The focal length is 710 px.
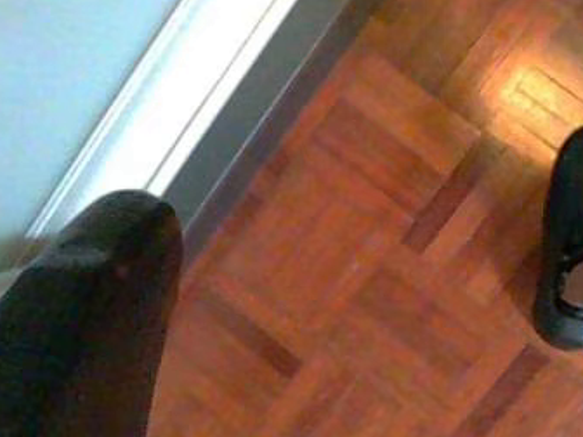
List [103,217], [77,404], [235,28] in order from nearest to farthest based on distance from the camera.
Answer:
[77,404]
[103,217]
[235,28]

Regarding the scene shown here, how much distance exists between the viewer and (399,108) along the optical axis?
628 millimetres

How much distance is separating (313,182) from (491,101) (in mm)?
177

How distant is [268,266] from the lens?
668 mm

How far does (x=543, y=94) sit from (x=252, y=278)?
1.025ft

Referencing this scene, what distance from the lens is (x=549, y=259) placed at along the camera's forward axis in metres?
0.588

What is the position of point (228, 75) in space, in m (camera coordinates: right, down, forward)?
(-0.049, -0.113, 0.561)

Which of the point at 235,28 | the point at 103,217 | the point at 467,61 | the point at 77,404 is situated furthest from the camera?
the point at 467,61

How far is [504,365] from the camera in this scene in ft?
2.052

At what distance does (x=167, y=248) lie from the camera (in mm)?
99

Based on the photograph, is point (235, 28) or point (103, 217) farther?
point (235, 28)

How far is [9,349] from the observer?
0.226ft

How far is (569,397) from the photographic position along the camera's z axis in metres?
0.613

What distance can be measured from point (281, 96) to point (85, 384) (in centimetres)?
50.8

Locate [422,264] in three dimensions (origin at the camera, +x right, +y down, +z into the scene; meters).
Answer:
(0.119, 0.042, 0.636)

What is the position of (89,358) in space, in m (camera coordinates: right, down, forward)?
(-0.019, 0.013, 0.072)

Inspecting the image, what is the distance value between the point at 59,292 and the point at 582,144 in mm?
574

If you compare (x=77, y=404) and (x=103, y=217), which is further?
(x=103, y=217)

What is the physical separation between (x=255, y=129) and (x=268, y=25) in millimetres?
82

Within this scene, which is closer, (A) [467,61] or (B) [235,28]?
(B) [235,28]

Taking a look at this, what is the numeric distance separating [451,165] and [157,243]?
555 millimetres

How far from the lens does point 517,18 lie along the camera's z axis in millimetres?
596

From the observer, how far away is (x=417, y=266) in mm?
637
